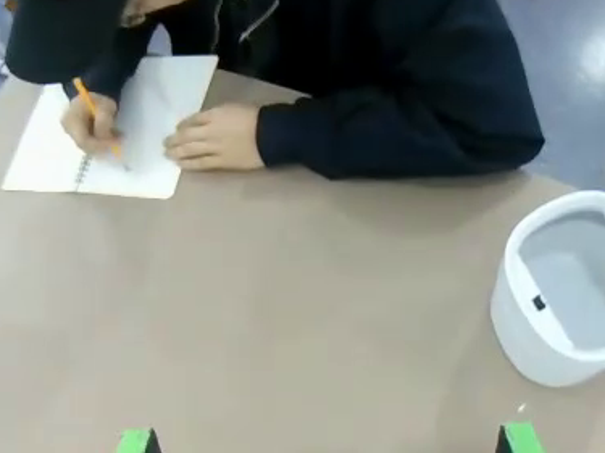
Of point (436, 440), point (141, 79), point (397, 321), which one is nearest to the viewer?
point (436, 440)

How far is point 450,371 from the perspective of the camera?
53.3 cm

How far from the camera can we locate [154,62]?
2.566ft

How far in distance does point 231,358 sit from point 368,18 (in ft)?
1.22

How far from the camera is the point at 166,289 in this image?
0.63 metres

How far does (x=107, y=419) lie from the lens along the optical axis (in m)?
0.59

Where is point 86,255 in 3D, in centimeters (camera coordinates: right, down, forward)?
(-26.1, 2.9, 67.7)

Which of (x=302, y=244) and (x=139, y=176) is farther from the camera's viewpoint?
(x=139, y=176)

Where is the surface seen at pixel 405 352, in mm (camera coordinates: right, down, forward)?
(99, 121, 551)

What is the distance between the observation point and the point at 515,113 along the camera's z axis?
551 millimetres

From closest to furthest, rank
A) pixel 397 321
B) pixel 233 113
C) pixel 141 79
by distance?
pixel 397 321
pixel 233 113
pixel 141 79

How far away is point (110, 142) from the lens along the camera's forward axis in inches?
27.54

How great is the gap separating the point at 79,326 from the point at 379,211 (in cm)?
36.3

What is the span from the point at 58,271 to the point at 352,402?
0.39 m

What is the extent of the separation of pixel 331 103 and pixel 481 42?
167 millimetres

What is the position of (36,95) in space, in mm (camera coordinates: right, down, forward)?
(-405, -205, 818)

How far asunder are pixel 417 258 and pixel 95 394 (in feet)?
1.24

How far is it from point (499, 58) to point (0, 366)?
26.02 inches

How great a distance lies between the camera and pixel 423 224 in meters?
0.60

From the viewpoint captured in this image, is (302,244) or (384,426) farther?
(302,244)

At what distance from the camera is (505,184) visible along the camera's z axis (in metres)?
0.60

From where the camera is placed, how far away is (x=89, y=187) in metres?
0.72
